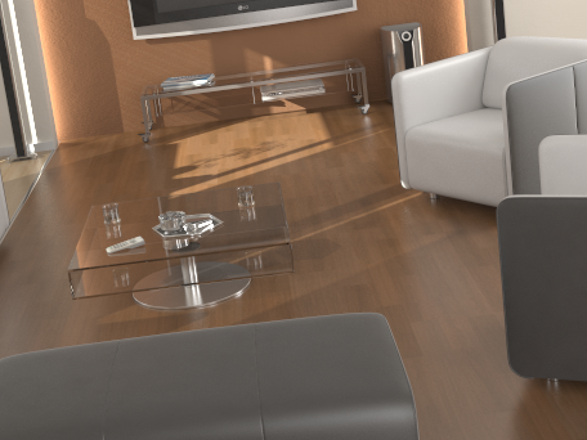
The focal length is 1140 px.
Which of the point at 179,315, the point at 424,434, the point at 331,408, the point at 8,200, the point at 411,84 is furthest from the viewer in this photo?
the point at 8,200

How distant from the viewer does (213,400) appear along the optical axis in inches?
126

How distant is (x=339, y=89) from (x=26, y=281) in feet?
10.6

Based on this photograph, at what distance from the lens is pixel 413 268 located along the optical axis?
498 cm

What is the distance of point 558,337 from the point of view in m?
3.70

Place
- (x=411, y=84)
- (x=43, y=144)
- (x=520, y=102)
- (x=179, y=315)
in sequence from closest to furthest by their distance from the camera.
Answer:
(x=179, y=315)
(x=520, y=102)
(x=411, y=84)
(x=43, y=144)

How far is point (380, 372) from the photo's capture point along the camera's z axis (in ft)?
10.7

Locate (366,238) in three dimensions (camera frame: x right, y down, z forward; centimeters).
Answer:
(34, 8, 541)

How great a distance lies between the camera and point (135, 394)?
10.8 feet

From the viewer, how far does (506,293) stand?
3719mm

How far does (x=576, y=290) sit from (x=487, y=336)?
2.21 feet

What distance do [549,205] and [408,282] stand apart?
1.33m

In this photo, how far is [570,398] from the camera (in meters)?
3.73

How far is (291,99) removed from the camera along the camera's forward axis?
827 centimetres

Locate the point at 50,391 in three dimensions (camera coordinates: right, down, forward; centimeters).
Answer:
(-71, 51, 335)

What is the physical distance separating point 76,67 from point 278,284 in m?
3.75

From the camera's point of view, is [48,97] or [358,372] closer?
[358,372]

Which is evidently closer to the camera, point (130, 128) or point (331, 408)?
point (331, 408)

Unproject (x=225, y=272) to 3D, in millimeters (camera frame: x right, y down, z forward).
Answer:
(-276, 211, 4659)

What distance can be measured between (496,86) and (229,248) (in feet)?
6.89

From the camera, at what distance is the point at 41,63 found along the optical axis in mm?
7885

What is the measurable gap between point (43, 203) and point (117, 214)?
1723mm

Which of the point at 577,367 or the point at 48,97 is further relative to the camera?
the point at 48,97
